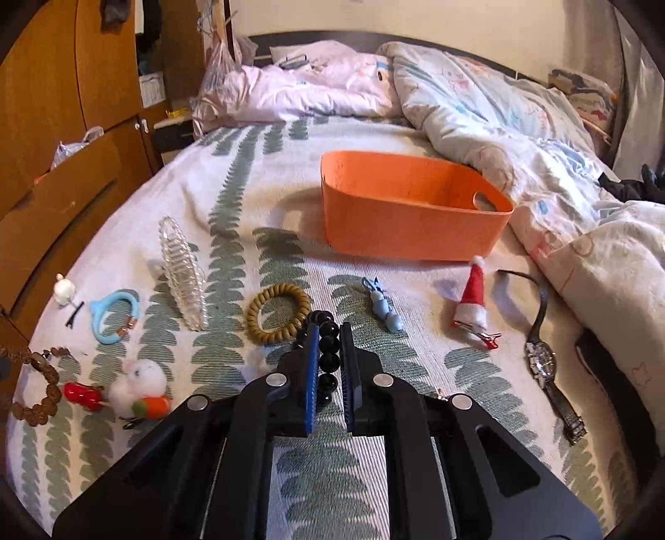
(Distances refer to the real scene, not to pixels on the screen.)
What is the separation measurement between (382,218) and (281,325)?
12.0 centimetres

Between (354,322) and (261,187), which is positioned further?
(261,187)

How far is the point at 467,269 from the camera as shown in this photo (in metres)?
0.244

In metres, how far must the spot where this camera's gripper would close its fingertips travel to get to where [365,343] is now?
0.057

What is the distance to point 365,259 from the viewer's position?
25.5 centimetres

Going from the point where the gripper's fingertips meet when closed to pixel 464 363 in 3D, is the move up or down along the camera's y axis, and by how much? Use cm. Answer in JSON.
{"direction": "down", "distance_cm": 3.6}

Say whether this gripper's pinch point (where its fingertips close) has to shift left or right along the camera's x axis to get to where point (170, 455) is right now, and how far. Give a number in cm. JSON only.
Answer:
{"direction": "left", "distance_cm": 4.2}

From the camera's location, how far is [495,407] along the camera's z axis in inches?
5.29

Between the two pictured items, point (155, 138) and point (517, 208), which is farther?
point (155, 138)

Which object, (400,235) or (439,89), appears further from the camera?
(439,89)

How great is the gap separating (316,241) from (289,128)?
499 mm

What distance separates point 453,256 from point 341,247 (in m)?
0.115

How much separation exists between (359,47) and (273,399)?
1.533 m

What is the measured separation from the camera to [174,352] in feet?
0.596

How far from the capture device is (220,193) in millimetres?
387

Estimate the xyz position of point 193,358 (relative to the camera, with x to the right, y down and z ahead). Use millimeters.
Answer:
(-110, 75, 179)

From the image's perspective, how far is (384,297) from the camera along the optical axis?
0.694 ft

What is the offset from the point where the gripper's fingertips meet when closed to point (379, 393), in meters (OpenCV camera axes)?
(0.014, 0.001, -0.060)

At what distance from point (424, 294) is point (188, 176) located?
44.2 cm

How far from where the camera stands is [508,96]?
72.7 cm

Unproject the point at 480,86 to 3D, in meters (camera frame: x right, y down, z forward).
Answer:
(0.629, -0.744, 0.730)

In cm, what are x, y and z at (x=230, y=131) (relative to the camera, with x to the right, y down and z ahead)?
(-30.7, -42.6, 68.9)

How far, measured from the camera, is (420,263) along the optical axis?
10.07 inches

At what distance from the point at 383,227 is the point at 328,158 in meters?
0.126

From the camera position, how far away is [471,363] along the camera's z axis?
0.538 feet

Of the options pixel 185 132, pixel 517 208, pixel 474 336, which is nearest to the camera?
pixel 474 336

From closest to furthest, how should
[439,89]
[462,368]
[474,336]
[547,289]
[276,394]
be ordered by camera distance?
[276,394] < [462,368] < [474,336] < [547,289] < [439,89]
